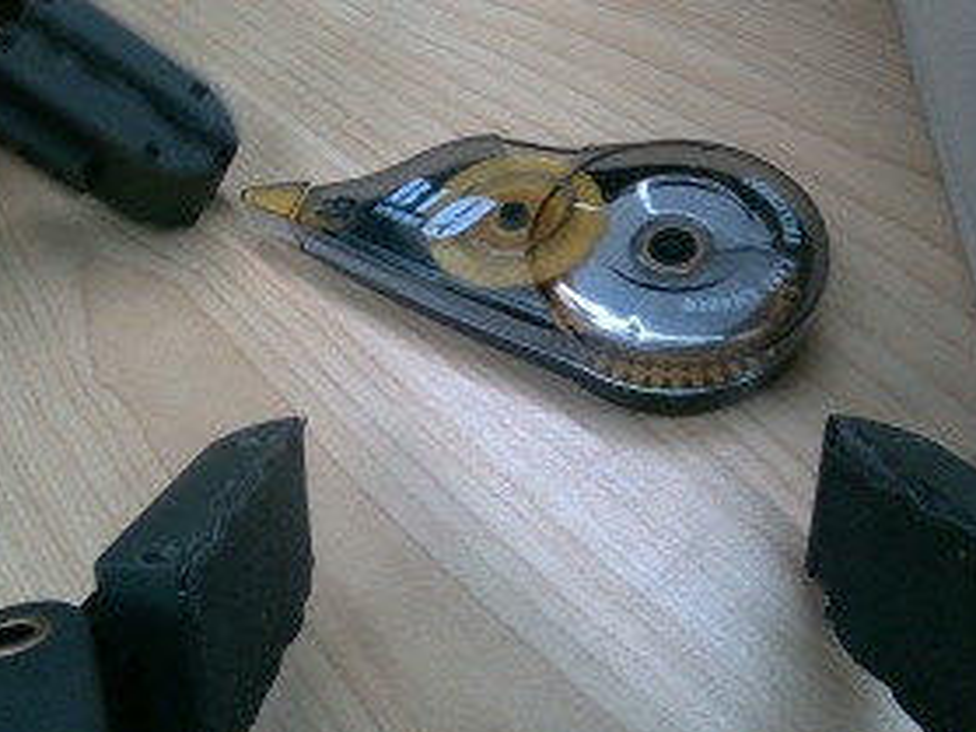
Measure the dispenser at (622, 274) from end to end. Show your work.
Physical size ≈ 8.3 cm
Endpoints: (328, 265), (824, 281)
Size in pixels = √((824 − 328)² + (281 − 265)²) = 496 px
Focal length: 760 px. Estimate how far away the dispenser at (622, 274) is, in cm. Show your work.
Distance from the camera = focal length × physical size ÷ size in pixels = 760 × 8.3 ÷ 496 = 12.7 cm
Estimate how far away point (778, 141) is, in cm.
15.0
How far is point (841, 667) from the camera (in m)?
0.100
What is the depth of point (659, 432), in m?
0.121
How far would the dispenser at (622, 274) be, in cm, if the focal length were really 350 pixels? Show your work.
Distance from the camera = focal length × physical size ÷ size in pixels = 350 × 8.3 ÷ 496 = 5.9 cm
